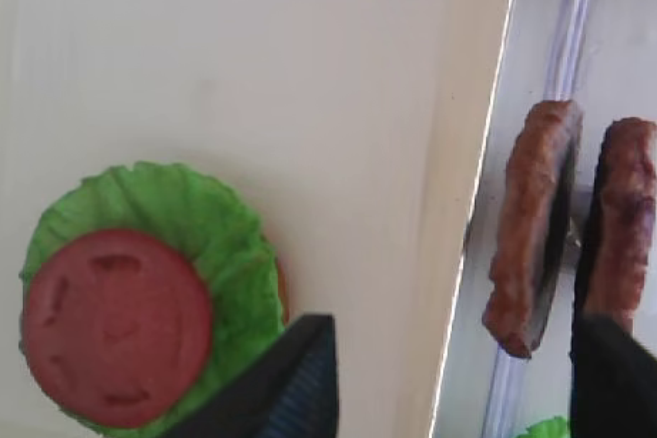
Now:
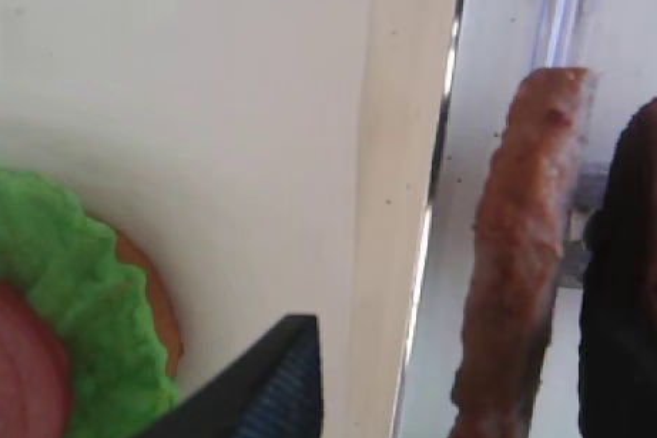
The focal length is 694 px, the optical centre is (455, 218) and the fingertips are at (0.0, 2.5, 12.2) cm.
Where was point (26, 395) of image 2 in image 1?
[182, 336]
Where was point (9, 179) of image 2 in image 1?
[194, 180]
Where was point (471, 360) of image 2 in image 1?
[501, 248]
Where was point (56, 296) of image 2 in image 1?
[212, 264]
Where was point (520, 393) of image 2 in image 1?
[530, 267]
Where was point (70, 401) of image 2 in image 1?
[209, 344]
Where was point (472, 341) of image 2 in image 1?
[502, 237]
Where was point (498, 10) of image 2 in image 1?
[520, 86]
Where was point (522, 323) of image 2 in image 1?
[532, 218]
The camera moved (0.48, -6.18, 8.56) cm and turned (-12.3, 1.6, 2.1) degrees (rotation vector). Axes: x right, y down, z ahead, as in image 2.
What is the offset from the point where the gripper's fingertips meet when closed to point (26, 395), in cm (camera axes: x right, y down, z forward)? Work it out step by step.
Same point in image 1: (182, 336)
Lens distortion: small
With the camera's turn undone = (182, 336) rotated by (12.3, -1.6, -2.1) degrees = (165, 197)
Disparity in y = 197 − 395 = -198 px
Pixels from centre = 197 − 218 = -21 px
Depth = (focal length × move down − pixels from centre × move ahead) ÷ disparity = (694 × (-6.18) − (-21) × 8.56) ÷ (-198) = (-4288.92 − (-179.76)) ÷ (-198) = -4109.16 ÷ (-198) = 20.8 cm
Right of the camera ≈ -12.7 cm
Down from the camera ≈ 5.3 cm
Offset = (right, down, depth) − fingertips = (-12.7, 5.3, 20.8) − (0.0, 2.5, 12.2) = (-12.7, 2.8, 8.6) cm
Between the fingers? no
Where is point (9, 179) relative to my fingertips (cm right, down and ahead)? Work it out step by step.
Same point in image 1: (194, 180)
Lens distortion: small
With the camera's turn undone = (194, 180) rotated by (12.3, -1.6, -2.1) degrees = (158, 36)
Disparity in x = 158 − 9 = 149 px
Pixels from centre = 158 − 455 = -297 px
Depth = (focal length × move right − pixels from centre × move ahead) ÷ disparity = (694 × 0.48 − (-297) × 8.56) ÷ 149 = (333.12 − (-2542.32)) ÷ 149 = 2875.44 ÷ 149 = 19.3 cm
Right of the camera = (x − centre x) × depth ÷ focal length = (9 − 455) × 19.3 ÷ 694 = -12.4 cm
Down from the camera = (y − centre y) × depth ÷ focal length = (179 − 218) × 19.3 ÷ 694 = -1.1 cm
Offset = (right, down, depth) − fingertips = (-12.4, -1.1, 19.3) − (0.0, 2.5, 12.2) = (-12.4, -3.6, 7.1) cm
Between the fingers? no
